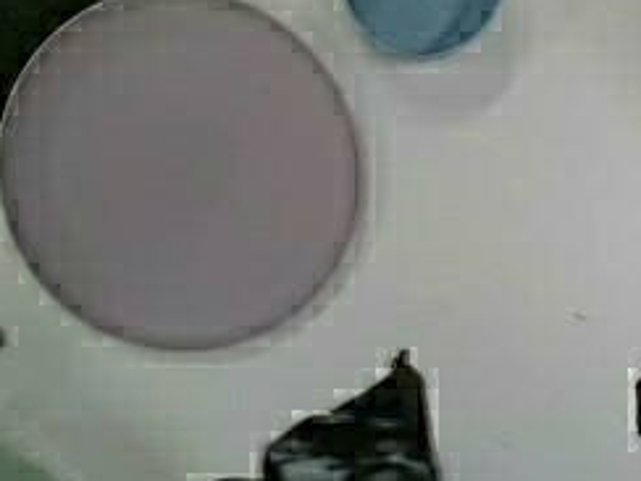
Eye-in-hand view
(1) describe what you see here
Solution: a big round greyish-lilac disc like a plate sits on a pale surface, with part of a round blue item at the top and a shiny black pointed object at the bottom.
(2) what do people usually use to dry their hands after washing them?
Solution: a towel
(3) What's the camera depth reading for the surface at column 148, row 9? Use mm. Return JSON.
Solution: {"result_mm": 511}
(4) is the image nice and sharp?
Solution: no, it's soft and blocky with visible compression artifacts.
